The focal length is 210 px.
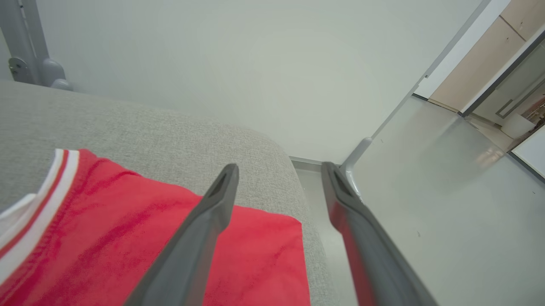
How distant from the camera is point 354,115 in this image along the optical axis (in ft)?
2.403

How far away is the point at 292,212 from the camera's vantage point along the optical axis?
0.249 metres

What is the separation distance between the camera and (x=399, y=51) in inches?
23.13

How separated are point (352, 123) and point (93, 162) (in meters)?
0.745

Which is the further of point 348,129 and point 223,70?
point 348,129

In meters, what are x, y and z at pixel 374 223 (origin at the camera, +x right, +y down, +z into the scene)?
(0.036, 0.025, 0.072)

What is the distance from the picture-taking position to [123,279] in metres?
0.111

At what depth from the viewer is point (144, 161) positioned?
0.683 feet

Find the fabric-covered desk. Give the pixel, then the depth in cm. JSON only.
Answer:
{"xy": [128, 123], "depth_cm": 23.5}

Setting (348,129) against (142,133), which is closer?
(142,133)

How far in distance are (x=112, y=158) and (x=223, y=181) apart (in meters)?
0.163

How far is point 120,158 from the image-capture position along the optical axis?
0.199 metres

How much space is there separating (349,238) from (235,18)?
53.1cm

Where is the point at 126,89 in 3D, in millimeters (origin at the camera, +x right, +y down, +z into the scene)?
(-384, -167, 544)

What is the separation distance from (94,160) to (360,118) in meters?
0.753

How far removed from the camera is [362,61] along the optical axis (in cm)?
59.4

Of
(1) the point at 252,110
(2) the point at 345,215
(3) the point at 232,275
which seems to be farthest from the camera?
(1) the point at 252,110

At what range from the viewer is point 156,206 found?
0.500 ft

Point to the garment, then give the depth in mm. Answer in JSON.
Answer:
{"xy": [107, 221], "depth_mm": 128}
